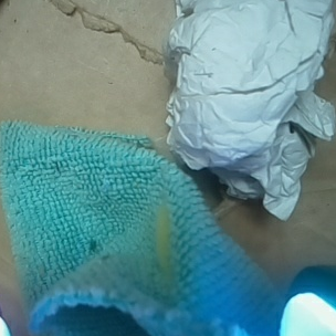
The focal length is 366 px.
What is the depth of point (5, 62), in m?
0.129
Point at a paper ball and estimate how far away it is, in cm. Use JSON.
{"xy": [253, 61], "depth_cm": 7.0}
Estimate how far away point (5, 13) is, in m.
0.126
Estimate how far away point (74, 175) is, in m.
0.119
